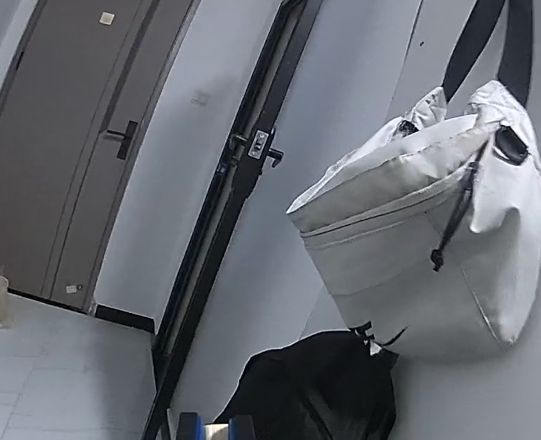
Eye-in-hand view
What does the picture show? A tilted view of an indoor space with bags by a pale wall, a dark-framed doorway and a closed door beyond it.
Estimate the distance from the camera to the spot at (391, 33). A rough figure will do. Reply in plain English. It's about 0.9 metres away.
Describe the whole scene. The view is tilted, with a white bag on dark straps hanging by a pale wall on the right and a black bag-like item below it. A dark frame with a handle and lock runs through the middle. Beyond it on the left are a pale tiled floor and a closed grey-brown door.
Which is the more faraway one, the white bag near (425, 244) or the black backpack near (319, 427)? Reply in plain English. Looks like the black backpack.
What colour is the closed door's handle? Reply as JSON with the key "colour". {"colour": "black"}
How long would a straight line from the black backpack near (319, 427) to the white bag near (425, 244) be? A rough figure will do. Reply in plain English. It comes to 0.2 metres.
